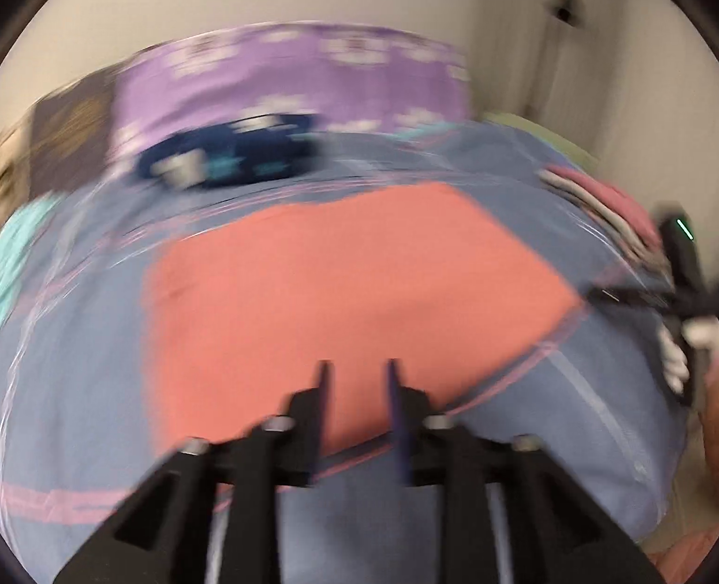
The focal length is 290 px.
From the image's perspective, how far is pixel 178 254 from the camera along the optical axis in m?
0.253

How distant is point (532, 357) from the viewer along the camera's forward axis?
20.1 cm

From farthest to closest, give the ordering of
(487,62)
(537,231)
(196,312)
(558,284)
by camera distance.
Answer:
(487,62)
(537,231)
(558,284)
(196,312)

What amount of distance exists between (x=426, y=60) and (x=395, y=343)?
135.5 centimetres

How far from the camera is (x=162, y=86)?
626 millimetres

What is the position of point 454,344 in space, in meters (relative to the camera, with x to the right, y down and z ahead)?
(0.071, 0.039, 0.206)

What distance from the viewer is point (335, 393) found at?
0.171m

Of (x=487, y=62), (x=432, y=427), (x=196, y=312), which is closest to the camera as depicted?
(x=432, y=427)

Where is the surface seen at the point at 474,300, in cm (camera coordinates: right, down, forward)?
(10.1, 0.7, 24.0)

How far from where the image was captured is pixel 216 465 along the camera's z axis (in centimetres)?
6.3

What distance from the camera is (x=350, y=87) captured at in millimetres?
898

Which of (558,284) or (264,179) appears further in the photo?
(264,179)

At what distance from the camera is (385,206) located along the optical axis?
1.134 ft

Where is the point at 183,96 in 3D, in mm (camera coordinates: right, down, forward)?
(-601, -667, 673)

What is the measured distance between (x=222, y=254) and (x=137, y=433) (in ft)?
0.609

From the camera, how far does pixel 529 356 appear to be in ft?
0.660

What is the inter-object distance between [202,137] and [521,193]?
0.571 meters

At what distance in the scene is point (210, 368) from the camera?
0.563 ft

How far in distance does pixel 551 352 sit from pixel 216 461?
24.9 cm

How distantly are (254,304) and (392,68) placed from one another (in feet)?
3.935

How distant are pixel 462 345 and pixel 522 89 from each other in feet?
4.897

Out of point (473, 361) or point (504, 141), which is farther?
point (504, 141)

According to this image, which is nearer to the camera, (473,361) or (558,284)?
(473,361)
